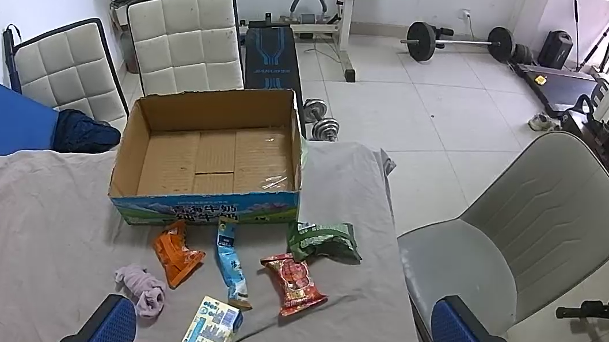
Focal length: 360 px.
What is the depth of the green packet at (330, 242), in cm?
62.9
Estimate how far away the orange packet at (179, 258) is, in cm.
61.8
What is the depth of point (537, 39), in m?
2.14
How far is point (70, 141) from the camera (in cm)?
104.5
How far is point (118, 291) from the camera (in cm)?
55.2
